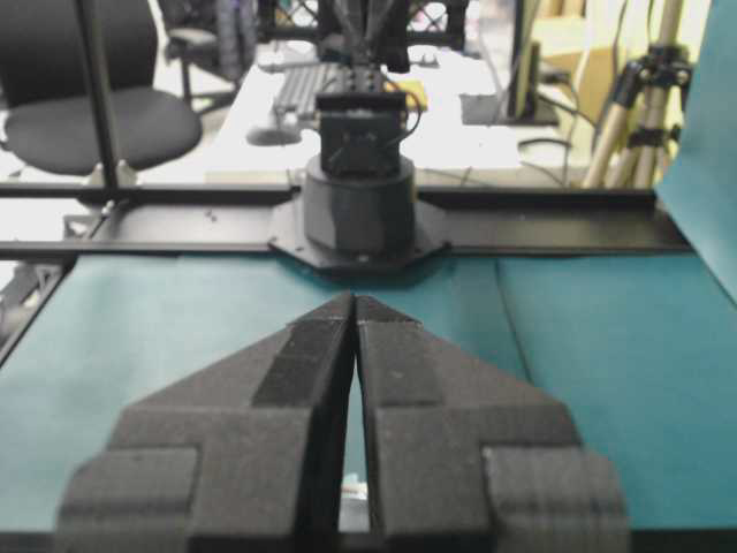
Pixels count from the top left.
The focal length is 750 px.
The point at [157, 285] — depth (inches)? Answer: It's roughly 29.2in from the lens.
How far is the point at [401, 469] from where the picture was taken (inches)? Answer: Close to 3.1in.
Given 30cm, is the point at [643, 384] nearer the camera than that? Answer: No
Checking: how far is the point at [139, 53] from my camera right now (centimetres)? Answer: 188.9cm from the camera.
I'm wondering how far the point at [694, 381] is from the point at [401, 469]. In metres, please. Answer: roughly 0.613m
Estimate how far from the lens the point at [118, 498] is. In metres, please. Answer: It's about 0.079m away.
